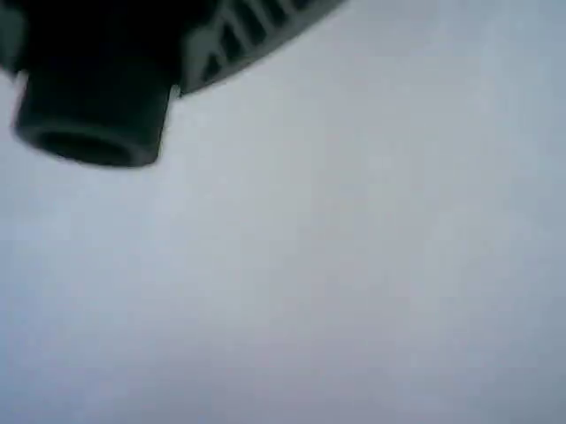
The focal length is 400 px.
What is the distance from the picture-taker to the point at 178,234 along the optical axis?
237 mm

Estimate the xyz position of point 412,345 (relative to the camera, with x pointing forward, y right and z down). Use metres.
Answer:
(0.245, 0.082, 0.085)

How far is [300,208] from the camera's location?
23.1 cm

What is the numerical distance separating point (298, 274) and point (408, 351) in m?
0.083

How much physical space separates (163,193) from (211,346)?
100mm

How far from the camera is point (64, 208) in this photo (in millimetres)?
236

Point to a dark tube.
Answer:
[89, 114]

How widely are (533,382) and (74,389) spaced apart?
0.948 feet

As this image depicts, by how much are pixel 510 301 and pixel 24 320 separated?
0.970 feet

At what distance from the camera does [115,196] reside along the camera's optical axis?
234mm

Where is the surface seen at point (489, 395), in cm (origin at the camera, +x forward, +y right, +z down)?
(24.9, 13.1, 11.8)

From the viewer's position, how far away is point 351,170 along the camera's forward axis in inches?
8.88

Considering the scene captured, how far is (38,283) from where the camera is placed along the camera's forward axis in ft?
0.808

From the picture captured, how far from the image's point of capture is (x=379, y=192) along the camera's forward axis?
0.227m

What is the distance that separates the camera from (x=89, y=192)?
0.234 m
